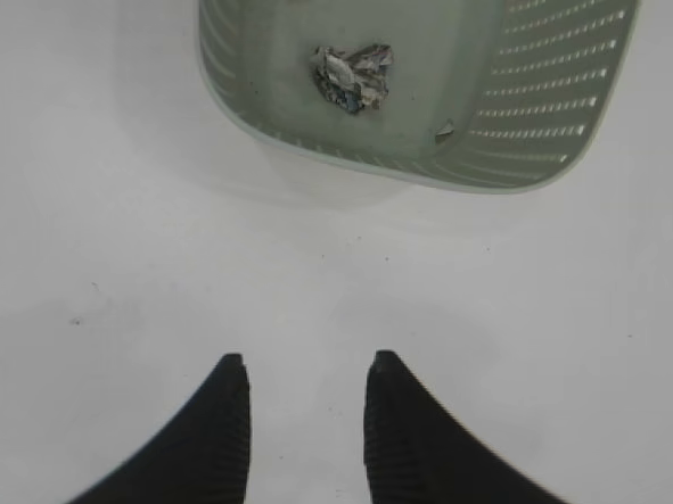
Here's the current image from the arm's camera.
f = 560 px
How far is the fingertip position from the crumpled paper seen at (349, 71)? ~16.0 cm.
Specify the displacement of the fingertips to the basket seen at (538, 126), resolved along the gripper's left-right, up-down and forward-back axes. 10.0 cm to the right, 2.3 cm up and 13.4 cm forward.
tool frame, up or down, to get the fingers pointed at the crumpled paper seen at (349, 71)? Up.
